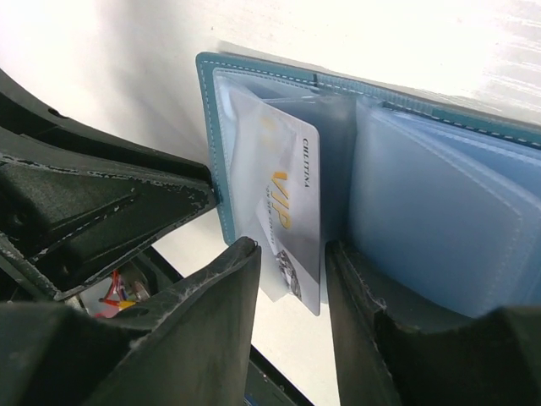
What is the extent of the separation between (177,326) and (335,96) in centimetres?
8.4

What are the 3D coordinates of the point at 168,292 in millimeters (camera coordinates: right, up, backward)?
(-25, -22, -92)

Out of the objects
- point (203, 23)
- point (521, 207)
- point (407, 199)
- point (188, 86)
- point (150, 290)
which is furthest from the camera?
point (150, 290)

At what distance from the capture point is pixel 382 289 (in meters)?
0.09

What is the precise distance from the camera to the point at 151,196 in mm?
178

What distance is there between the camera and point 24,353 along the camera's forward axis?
3.4 cm

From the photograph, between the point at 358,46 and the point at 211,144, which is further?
the point at 211,144

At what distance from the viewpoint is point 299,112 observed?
0.12 m

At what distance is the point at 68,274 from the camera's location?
0.18 metres

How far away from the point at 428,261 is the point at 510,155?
39mm

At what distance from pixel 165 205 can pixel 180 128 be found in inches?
1.94

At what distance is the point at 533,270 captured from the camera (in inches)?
3.35

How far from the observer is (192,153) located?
209mm

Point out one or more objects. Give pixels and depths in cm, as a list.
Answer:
- protruding credit card [286, 203]: 12.9 cm

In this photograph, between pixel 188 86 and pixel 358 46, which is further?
pixel 188 86

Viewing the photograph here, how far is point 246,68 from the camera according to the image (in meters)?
0.14

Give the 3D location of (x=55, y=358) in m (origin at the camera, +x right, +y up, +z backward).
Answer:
(-0.022, -0.016, -0.038)

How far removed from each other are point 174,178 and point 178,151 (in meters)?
0.05
